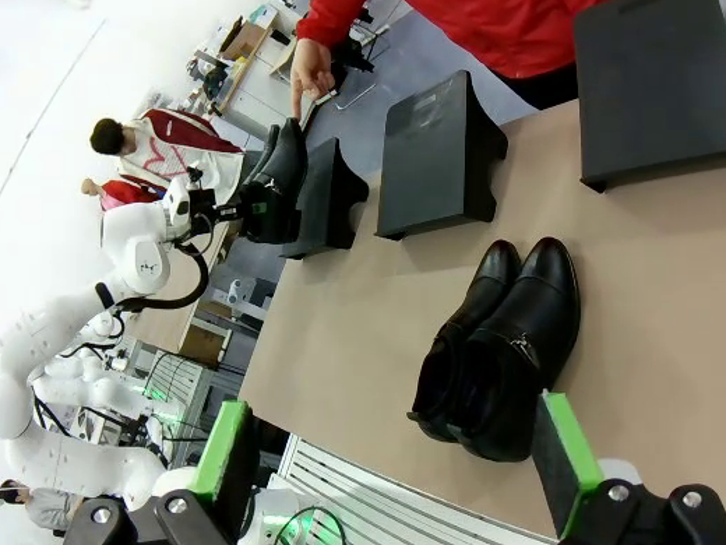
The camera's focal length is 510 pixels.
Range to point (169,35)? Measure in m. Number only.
5.015
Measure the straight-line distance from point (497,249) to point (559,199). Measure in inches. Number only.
4.4
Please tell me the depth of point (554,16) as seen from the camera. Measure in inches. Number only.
28.6
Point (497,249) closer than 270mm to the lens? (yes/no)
No.
